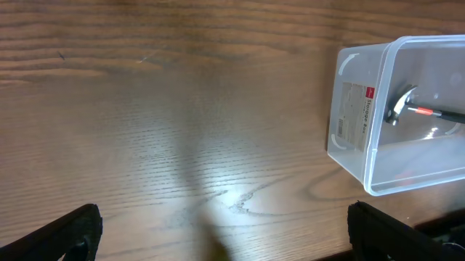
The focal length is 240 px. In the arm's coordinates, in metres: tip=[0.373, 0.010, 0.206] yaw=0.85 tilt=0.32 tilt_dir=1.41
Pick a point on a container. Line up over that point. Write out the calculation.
Container: pixel (404, 156)
Where the gripper would land: (187, 110)
Error right in the picture ~ 0.381 m
Error up in the picture ~ -0.100 m
Picture right, in the arm's axes = (cos(yaw), sin(yaw)) = (cos(0.85), sin(0.85)) = (0.660, 0.751)
Picture up, in the arm's axes = (-sin(yaw), cos(yaw)) = (-0.751, 0.660)
Move = error right * picture right + error up * picture up = 0.381 * (0.660, 0.751) + (-0.100) * (-0.751, 0.660) = (0.327, 0.220) m
New position = tip + move = (0.373, 0.010) + (0.327, 0.220) = (0.700, 0.230) m
Distance to move = sqrt(0.327**2 + 0.220**2) = 0.394 m
Lined up already (within 0.02 m)? 0.394 >= 0.02, so no
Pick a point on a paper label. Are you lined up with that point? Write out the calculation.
Paper label: pixel (356, 109)
Where the gripper would land: (187, 110)
Error right in the picture ~ 0.201 m
Error up in the picture ~ 0.005 m
Picture right, in the arm's axes = (cos(yaw), sin(yaw)) = (cos(0.85), sin(0.85)) = (0.660, 0.751)
Picture up, in the arm's axes = (-sin(yaw), cos(yaw)) = (-0.751, 0.660)
Move = error right * picture right + error up * picture up = 0.201 * (0.660, 0.751) + 0.005 * (-0.751, 0.660) = (0.129, 0.154) m
New position = tip + move = (0.373, 0.010) + (0.129, 0.154) = (0.502, 0.164) m
Distance to move = sqrt(0.129**2 + 0.154**2) = 0.201 m
Lined up (within 0.02 m)? 0.201 >= 0.02, so no
